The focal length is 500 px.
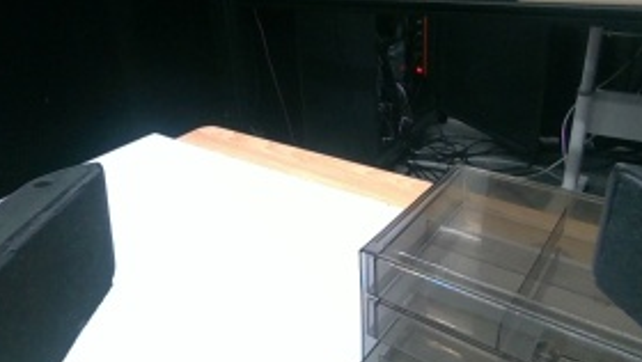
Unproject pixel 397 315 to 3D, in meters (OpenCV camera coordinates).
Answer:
(0.044, 0.077, 0.296)

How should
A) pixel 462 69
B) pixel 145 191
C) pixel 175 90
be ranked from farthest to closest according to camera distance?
pixel 462 69 > pixel 175 90 > pixel 145 191

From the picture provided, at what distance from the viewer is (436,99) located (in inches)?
90.89

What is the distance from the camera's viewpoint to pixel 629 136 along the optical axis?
1.612m

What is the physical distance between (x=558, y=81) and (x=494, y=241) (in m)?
1.812

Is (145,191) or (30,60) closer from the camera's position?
(145,191)

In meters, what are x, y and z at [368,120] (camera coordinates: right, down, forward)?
(0.166, -0.219, 1.784)

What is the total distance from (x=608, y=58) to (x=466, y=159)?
63.6cm

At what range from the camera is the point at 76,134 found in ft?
3.817

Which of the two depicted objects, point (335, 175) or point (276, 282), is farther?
point (335, 175)

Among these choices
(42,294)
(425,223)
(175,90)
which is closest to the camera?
(42,294)

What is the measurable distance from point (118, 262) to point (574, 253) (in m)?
0.375

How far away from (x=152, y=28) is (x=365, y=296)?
118.9cm

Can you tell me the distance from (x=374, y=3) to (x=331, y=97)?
539mm

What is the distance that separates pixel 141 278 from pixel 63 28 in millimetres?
879

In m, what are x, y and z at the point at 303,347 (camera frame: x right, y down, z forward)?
(-0.013, 0.118, 0.363)

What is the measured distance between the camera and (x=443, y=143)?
2.220 meters

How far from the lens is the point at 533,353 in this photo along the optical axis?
9.82 inches

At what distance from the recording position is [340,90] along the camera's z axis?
5.646 feet

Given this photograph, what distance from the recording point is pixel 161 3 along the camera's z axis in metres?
1.292

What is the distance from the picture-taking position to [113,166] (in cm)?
64.8

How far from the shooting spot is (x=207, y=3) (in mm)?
1432

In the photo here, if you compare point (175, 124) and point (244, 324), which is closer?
point (244, 324)
